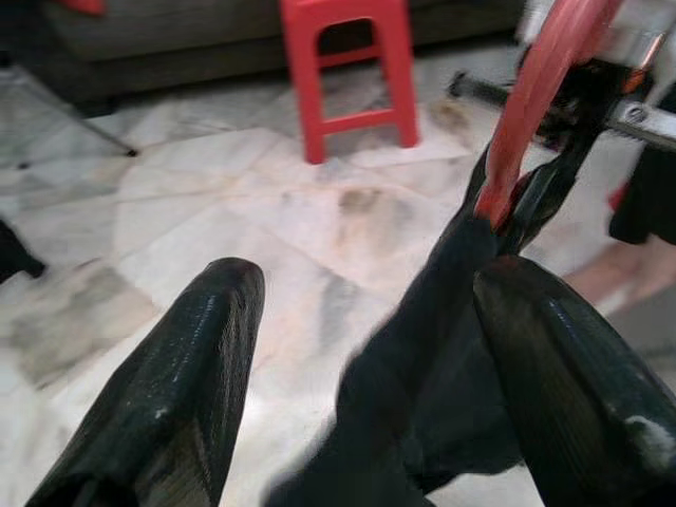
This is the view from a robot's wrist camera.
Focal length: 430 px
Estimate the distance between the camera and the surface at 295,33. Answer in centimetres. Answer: The photo places the surface at 295,33 at a depth of 97.6 centimeters.
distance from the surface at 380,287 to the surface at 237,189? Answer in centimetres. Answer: The 3D distance between the surface at 380,287 and the surface at 237,189 comes to 51.4 centimeters.
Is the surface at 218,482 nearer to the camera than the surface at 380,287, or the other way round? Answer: Between the surface at 380,287 and the surface at 218,482, the one more in the foreground is the surface at 218,482.
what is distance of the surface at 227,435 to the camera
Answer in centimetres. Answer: Judging by eye, the surface at 227,435 is 7.2 centimeters from the camera.
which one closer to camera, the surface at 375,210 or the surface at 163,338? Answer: Of the surface at 375,210 and the surface at 163,338, nearest the camera position is the surface at 163,338.
